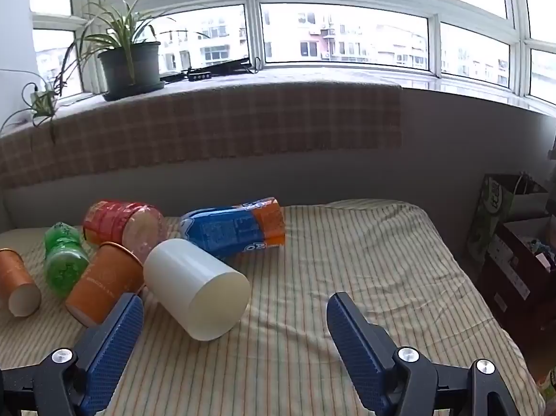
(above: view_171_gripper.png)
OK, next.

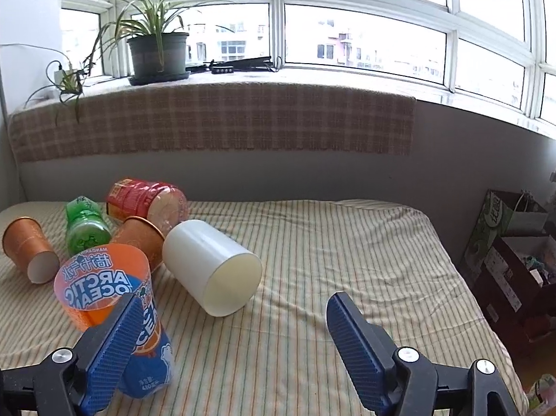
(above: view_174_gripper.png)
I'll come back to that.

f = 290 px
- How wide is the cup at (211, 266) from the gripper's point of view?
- Roughly 6.6 cm.
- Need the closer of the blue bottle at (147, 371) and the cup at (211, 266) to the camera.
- The blue bottle.
